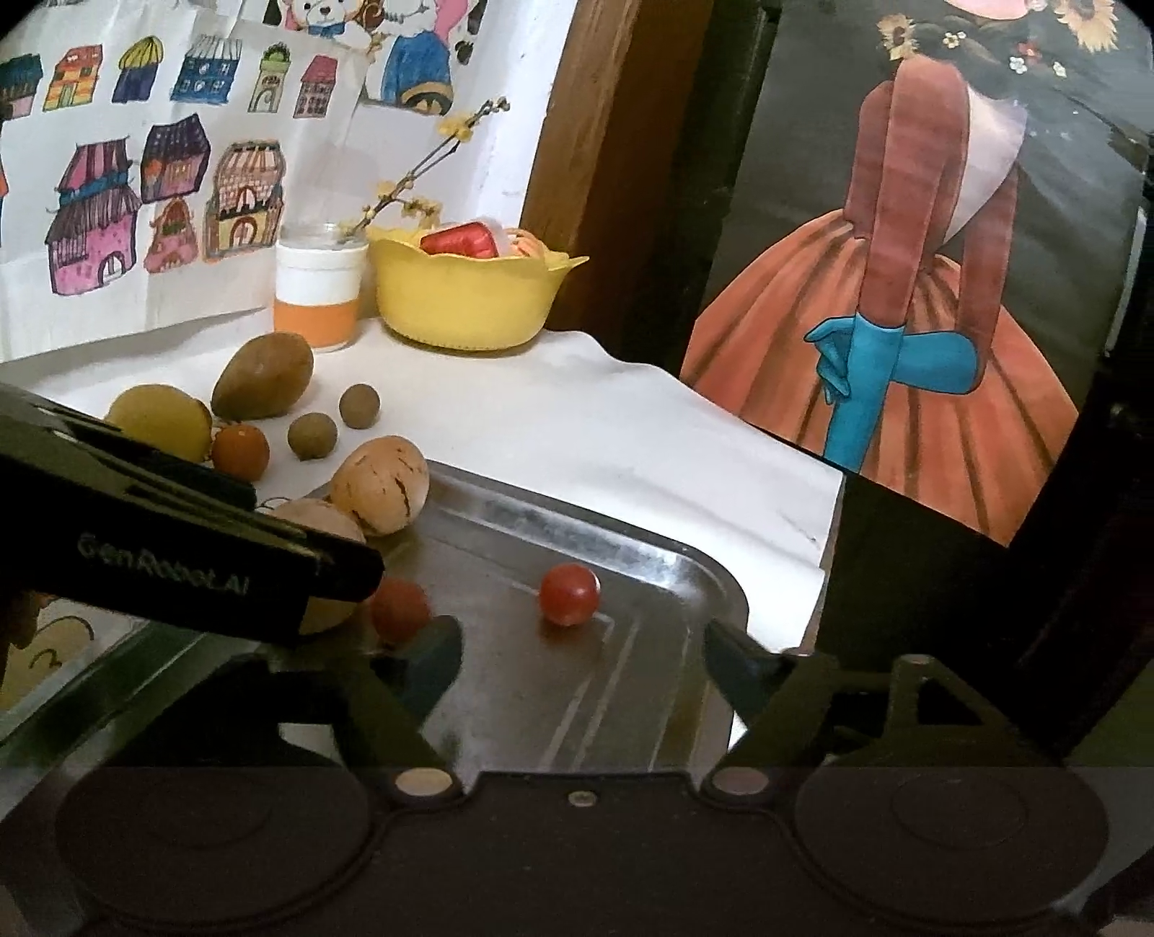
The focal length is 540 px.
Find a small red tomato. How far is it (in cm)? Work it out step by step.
Location: (570, 590)
Edge pixels: (569, 564), (569, 626)
Size in pixels = 626 - 564 = 62 px
True size ~ 2.5 cm
Distance from the camera = focal length * true size / size in pixels = 540 * 2.5 / 62 = 21.8 cm
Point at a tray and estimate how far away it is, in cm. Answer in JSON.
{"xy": [611, 694], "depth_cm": 18.8}
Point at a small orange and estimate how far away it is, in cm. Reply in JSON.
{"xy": [238, 447], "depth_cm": 23.7}
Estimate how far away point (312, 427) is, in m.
0.275
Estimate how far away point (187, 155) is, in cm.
25.8
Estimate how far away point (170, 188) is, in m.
0.261
